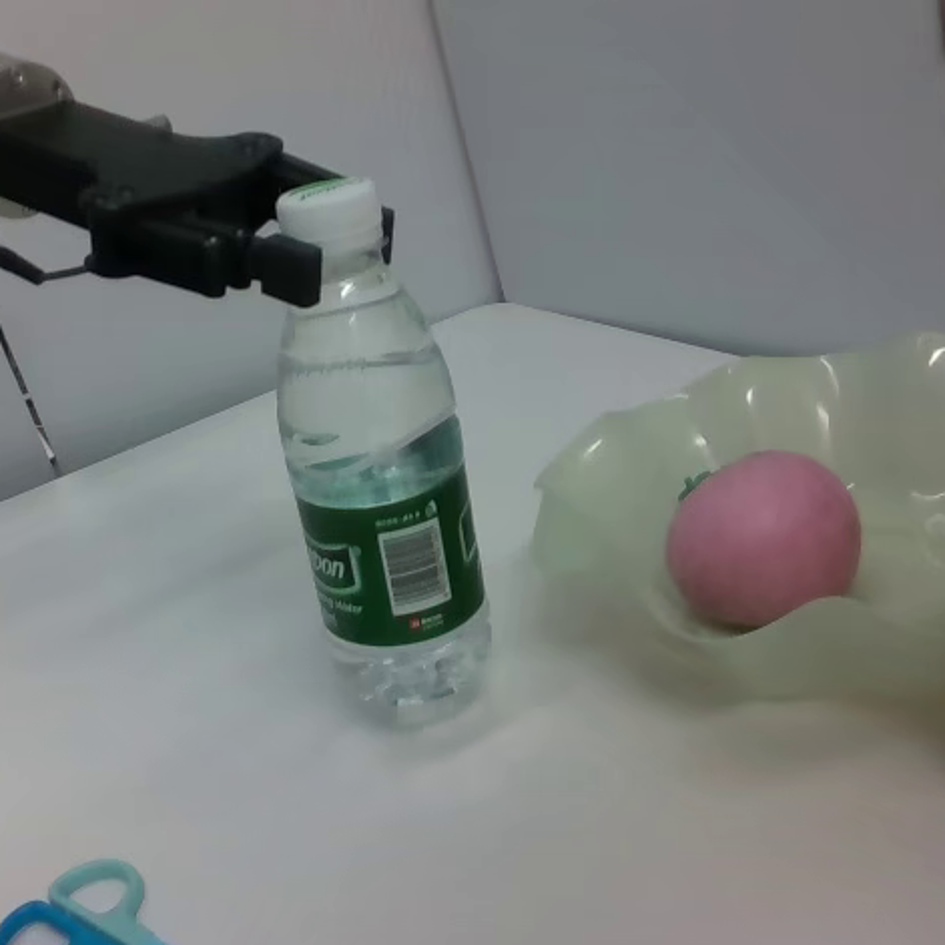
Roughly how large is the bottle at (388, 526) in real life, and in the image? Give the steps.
Physical size ≈ 20.1 cm
Opposite edges: (320, 183), (428, 722)
Size in the image = √((428 − 320)² + (722 − 183)²) = 550 px
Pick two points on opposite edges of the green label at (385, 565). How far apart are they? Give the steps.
Physical size ≈ 5.8 cm
Opposite edges: (315, 579), (476, 547)
Size in the image = √((476 − 315)² + (579 − 547)²) = 164 px
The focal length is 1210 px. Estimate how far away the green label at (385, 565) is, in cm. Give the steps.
Distance from the camera = focal length × physical size / size in the image = 1210 × 5.8 / 164 = 42.8 cm
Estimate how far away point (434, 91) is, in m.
0.86
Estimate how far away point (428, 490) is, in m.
0.41
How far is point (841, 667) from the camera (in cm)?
37.9
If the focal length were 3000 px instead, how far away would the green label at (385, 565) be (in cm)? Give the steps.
Distance from the camera = focal length × physical size / size in the image = 3000 × 5.8 / 164 = 106.1 cm
